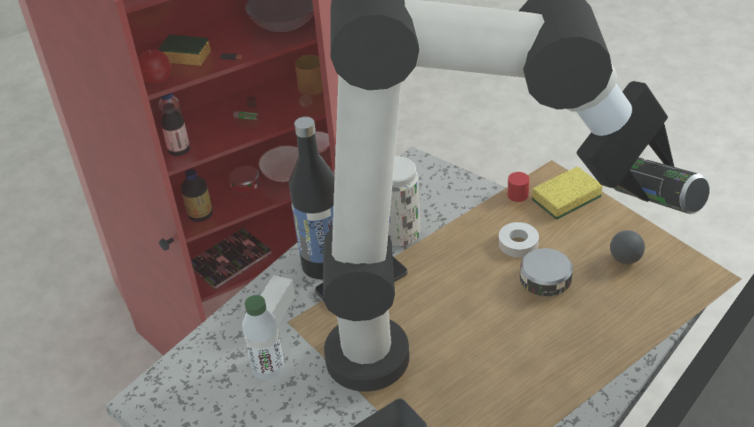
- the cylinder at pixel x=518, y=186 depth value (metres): 1.76
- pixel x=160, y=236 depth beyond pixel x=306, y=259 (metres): 0.53
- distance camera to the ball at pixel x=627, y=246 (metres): 1.62
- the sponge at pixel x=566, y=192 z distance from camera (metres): 1.76
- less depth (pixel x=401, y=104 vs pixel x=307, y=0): pixel x=307, y=0
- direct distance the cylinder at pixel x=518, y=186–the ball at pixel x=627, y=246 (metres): 0.24
